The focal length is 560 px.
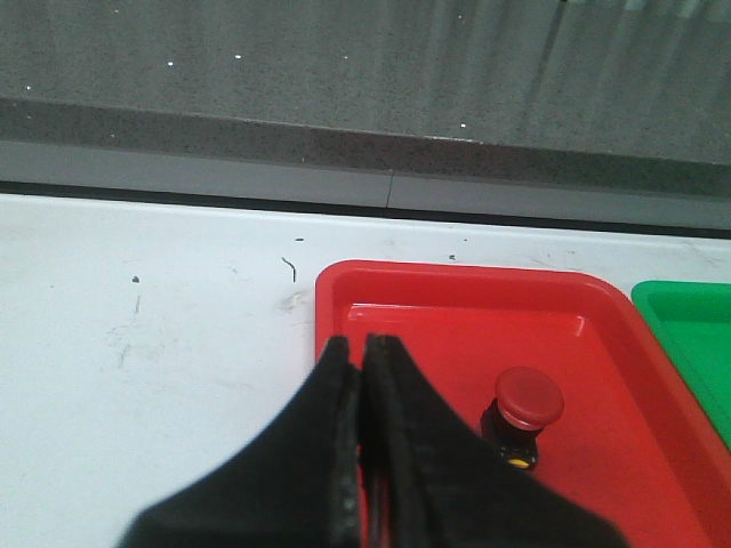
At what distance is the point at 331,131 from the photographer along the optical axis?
51.4cm

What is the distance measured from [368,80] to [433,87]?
7.4cm

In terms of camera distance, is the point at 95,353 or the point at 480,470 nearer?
the point at 480,470

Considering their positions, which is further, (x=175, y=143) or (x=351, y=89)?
(x=351, y=89)

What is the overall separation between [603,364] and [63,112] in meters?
0.499

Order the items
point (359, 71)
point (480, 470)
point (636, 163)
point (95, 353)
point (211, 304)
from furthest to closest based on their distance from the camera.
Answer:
point (359, 71)
point (636, 163)
point (211, 304)
point (95, 353)
point (480, 470)

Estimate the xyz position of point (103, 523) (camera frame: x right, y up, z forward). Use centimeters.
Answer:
(-14.2, -14.8, 30.4)

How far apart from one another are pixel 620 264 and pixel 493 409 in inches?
12.19

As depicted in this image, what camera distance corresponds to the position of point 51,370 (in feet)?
1.244

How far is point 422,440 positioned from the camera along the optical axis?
0.078m

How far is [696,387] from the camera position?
0.400m

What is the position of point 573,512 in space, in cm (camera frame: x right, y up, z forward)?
(2.3, -3.0, 6.4)

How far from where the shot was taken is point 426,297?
0.472 m

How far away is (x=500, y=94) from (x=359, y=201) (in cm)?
21.3

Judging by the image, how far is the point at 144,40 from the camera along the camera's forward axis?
2.056 feet

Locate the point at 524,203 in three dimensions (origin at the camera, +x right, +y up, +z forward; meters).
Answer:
(0.167, 0.047, 0.592)

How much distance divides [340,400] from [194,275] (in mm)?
406

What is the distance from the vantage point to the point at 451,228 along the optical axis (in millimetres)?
582

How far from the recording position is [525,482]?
0.069 meters

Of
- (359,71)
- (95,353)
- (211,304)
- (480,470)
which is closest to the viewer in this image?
(480,470)

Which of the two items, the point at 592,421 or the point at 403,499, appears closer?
the point at 403,499

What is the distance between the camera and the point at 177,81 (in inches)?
21.66

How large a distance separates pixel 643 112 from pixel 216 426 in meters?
0.573
